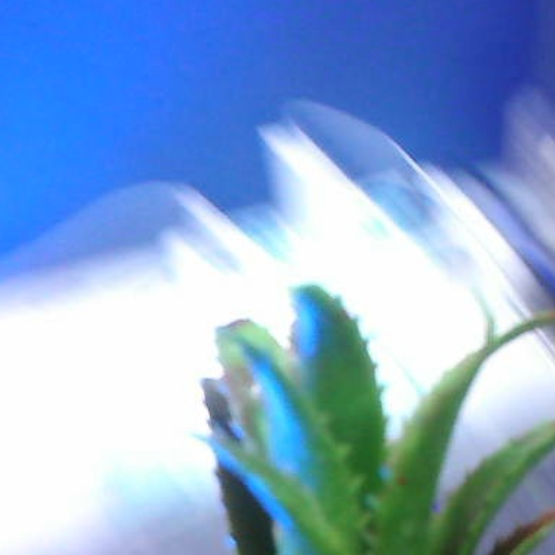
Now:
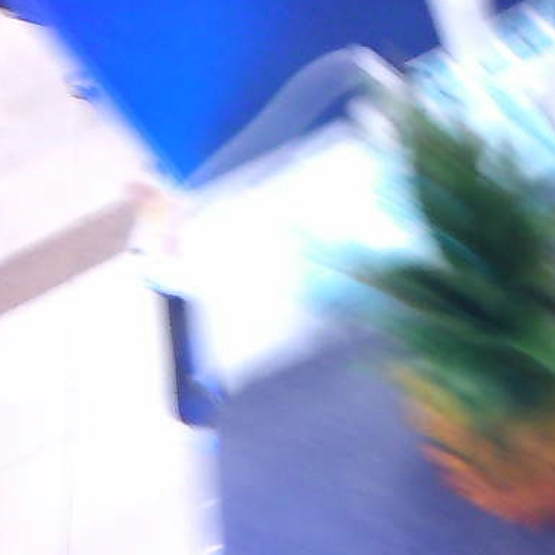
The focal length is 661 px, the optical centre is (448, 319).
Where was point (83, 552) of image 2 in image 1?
out of view
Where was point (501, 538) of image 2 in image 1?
out of view
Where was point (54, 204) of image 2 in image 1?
out of view
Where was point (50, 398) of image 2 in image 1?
out of view
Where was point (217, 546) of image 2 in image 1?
out of view
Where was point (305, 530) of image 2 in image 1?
out of view
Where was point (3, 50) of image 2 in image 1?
out of view
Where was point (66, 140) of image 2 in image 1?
out of view
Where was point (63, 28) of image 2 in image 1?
out of view
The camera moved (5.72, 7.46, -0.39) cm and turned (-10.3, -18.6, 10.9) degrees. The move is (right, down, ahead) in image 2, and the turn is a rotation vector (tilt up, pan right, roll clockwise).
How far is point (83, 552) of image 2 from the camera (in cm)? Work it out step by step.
Same point in image 1: out of view, so can't triangulate
Depth by eye: about 133.7 cm
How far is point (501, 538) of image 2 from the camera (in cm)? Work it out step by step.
Same point in image 1: out of view, so can't triangulate
Depth by eye: about 34.8 cm
